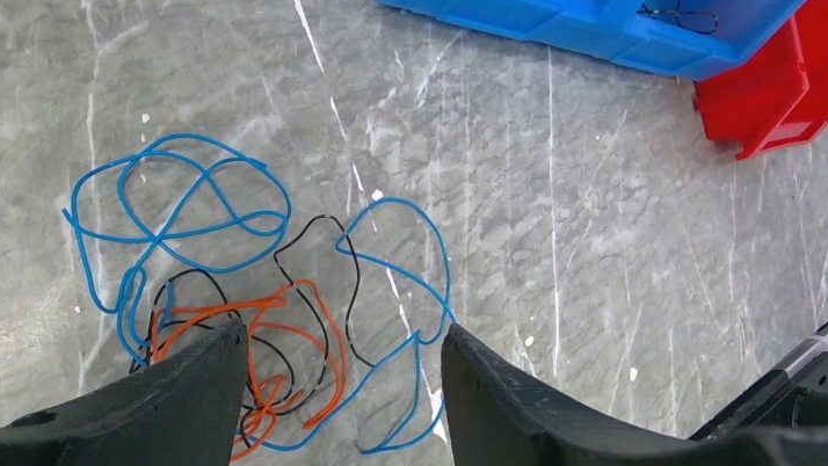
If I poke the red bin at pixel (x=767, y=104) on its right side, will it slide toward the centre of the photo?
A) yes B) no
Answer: A
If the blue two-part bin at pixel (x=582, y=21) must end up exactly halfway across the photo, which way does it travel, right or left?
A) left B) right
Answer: A
